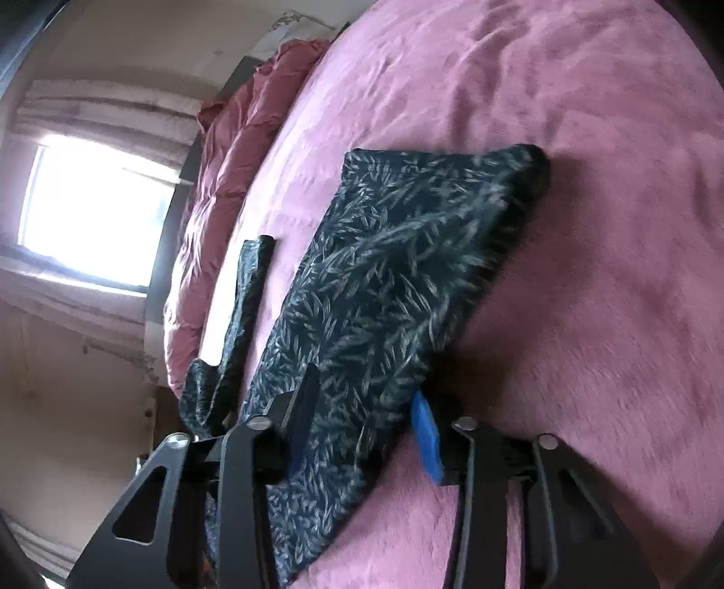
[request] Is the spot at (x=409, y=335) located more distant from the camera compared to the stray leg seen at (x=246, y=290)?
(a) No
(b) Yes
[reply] a
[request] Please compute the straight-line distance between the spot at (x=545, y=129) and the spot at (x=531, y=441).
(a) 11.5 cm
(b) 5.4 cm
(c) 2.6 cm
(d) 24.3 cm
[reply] a
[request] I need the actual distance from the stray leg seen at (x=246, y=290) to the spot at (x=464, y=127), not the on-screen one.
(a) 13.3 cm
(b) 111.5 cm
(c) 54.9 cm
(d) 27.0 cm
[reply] d
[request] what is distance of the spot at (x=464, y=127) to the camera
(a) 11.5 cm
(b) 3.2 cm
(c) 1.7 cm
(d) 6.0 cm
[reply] a
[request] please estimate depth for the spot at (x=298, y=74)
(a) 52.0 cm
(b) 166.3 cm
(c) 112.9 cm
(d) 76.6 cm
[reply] d
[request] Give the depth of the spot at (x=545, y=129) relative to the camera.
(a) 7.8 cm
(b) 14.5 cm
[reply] a
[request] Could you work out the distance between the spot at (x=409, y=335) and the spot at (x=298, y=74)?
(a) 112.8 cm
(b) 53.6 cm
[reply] a
